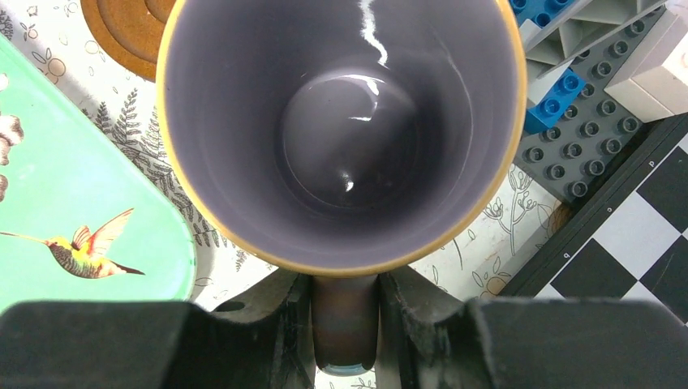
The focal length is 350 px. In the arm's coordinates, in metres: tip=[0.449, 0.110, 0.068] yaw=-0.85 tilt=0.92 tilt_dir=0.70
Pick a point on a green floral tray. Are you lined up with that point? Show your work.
Green floral tray: pixel (96, 243)
Going straight down, the gripper lands at: (345, 241)
Error right in the picture ~ -0.146 m
Error up in the picture ~ -0.005 m
Picture right, in the arm's axes = (cos(yaw), sin(yaw)) = (cos(-0.85), sin(-0.85)) = (0.660, -0.751)
Picture up, in the arm's axes = (-sin(yaw), cos(yaw)) = (0.751, 0.660)
Move = error right * picture right + error up * picture up = -0.146 * (0.660, -0.751) + (-0.005) * (0.751, 0.660) = (-0.100, 0.106) m
Goal = tip + move = (0.449, 0.110) + (-0.100, 0.106) = (0.349, 0.216) m
Length of the move = sqrt((-0.100)**2 + 0.106**2) = 0.146 m
Lined up (within 0.02 m)? 0.146 >= 0.02, so no
